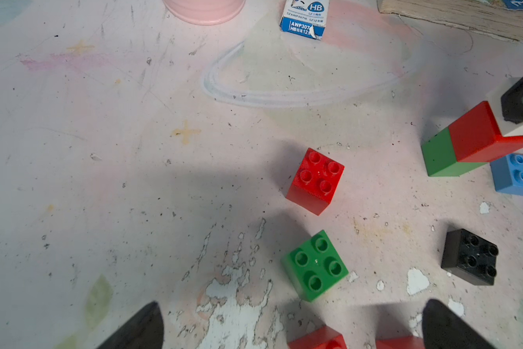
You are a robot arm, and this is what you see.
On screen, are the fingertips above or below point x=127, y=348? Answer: Above.
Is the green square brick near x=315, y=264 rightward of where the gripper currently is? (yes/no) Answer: Yes.
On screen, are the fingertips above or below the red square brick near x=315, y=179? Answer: Below.
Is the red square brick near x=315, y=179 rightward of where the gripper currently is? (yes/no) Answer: Yes.
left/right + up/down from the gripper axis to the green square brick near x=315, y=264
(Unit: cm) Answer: right: 1.5 / down: 5.3
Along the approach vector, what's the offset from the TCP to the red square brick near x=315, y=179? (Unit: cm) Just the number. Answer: 10.8
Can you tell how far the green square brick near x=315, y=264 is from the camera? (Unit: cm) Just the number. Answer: 17.6
